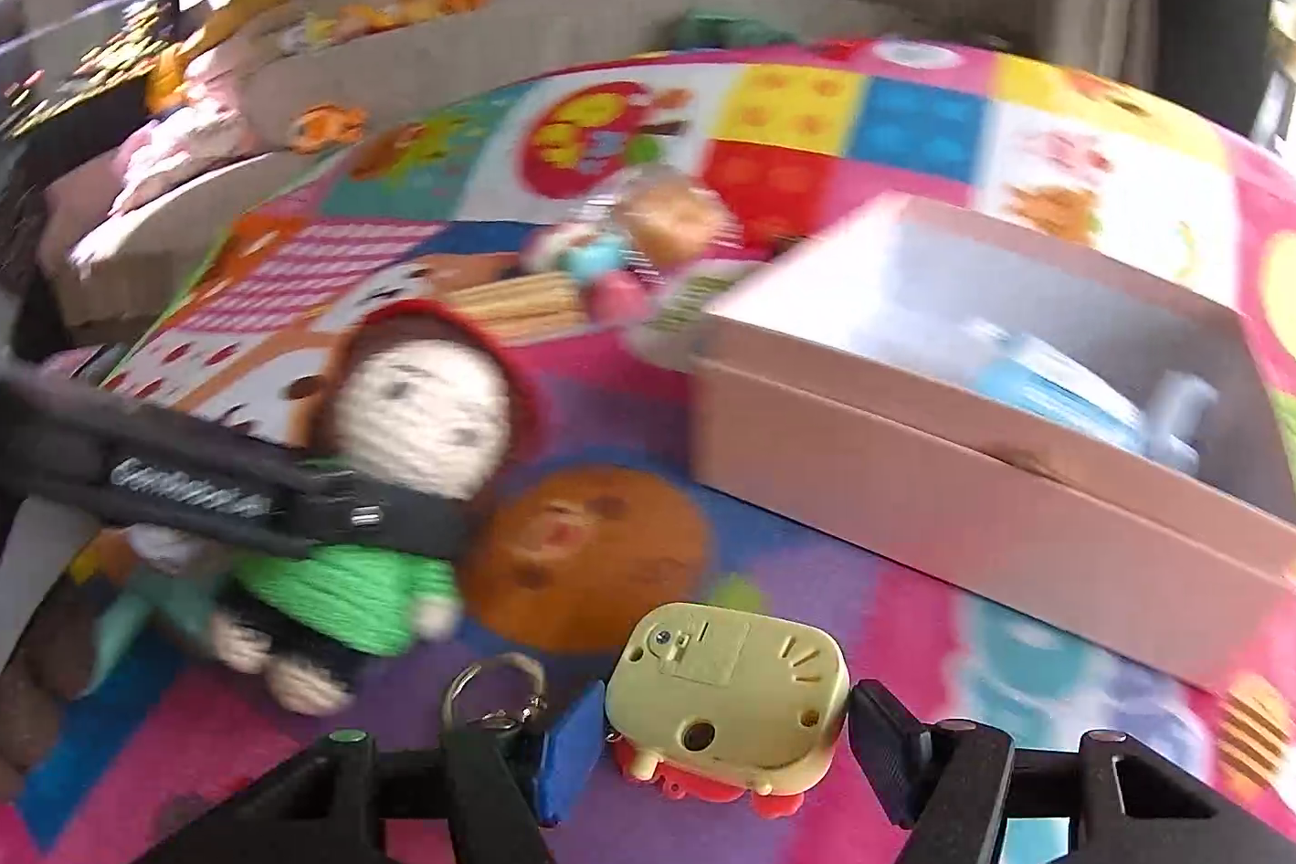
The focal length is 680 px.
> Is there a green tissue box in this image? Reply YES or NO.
NO
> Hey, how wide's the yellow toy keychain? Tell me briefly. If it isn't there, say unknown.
5 centimeters, roughly.
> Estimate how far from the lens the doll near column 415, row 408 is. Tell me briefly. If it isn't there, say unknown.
Roughly 17 centimeters from the viewpoint.
